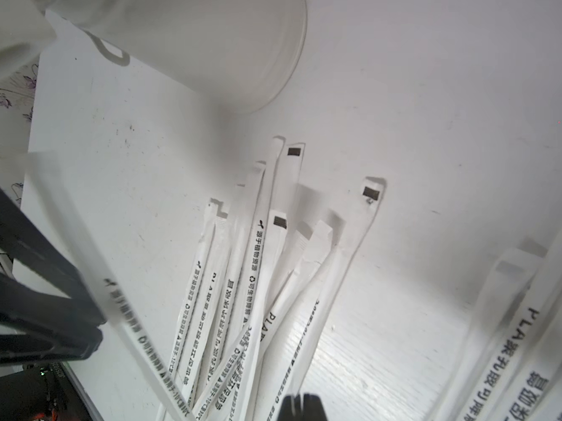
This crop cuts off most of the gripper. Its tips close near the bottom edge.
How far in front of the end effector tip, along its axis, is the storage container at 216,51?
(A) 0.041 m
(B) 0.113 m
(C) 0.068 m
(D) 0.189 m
B
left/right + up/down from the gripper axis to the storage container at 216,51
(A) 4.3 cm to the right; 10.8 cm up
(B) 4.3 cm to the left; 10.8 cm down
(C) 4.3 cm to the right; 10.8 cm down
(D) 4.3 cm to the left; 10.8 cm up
D
